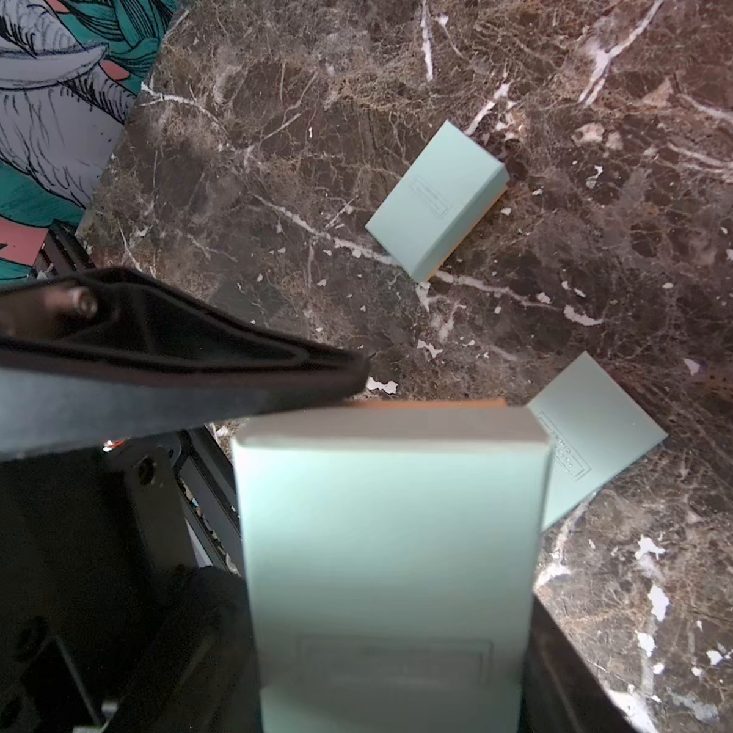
Are the gripper and the box at (452,184) aligned to within 3.5 cm?
Answer:
no
How should I move, left or right, to get my gripper in line with the mint-green lift-off lid at (603,431)?
Answer:
right
What is the forward (approach-axis) distance from the jaw tips to the mint-green lift-off lid at (603,431) (cm)? Leave out the unit.
Answer:
10.7
